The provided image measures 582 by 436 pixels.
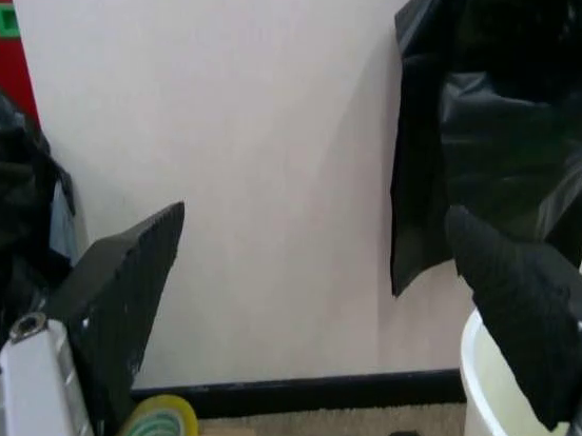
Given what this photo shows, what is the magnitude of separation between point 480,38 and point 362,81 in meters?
0.14

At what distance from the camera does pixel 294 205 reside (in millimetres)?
507

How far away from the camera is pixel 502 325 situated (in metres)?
0.09

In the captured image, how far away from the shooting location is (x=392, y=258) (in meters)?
0.46

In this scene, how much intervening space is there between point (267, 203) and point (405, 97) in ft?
0.72

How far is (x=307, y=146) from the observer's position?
0.48 meters

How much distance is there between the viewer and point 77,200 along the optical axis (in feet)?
1.61

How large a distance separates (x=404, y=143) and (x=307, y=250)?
0.19 metres

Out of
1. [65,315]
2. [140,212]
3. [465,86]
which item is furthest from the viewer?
[140,212]

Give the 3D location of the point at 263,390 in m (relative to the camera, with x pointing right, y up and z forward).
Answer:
(-0.047, -0.225, 0.593)

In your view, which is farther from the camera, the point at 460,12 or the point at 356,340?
the point at 356,340

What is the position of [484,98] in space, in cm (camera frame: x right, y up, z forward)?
(22.1, 10.2, 38.5)

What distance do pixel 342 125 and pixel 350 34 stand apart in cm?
9.0

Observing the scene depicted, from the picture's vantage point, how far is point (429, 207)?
18.94 inches

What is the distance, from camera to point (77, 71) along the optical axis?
1.451 ft

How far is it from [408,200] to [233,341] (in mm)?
328

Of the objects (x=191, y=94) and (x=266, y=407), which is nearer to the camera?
(x=191, y=94)

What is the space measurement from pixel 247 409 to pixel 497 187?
47.1 centimetres

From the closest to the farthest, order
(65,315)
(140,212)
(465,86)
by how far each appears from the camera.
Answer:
(65,315)
(465,86)
(140,212)

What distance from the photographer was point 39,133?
45.4 centimetres

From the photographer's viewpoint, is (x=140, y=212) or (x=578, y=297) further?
(x=140, y=212)

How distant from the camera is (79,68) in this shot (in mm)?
442

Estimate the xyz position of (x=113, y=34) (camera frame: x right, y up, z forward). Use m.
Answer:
(-0.228, 0.178, 0.432)
